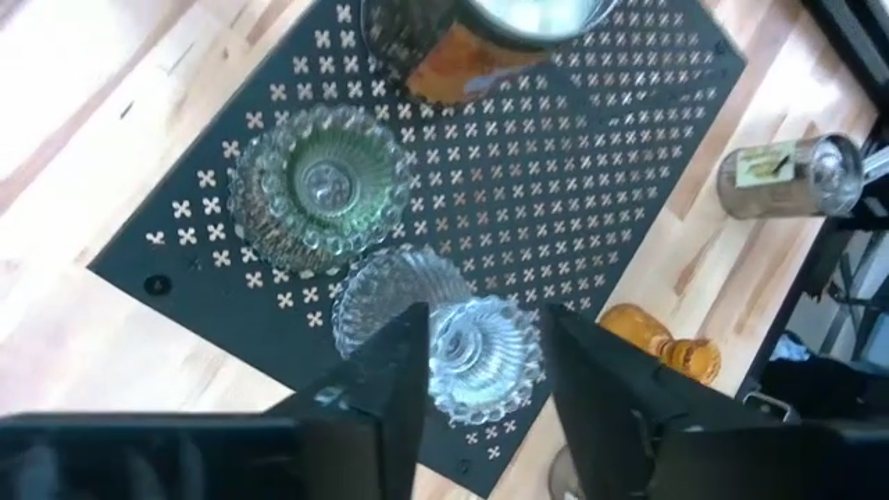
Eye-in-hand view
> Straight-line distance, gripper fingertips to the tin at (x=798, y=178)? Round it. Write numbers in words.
forty-four centimetres
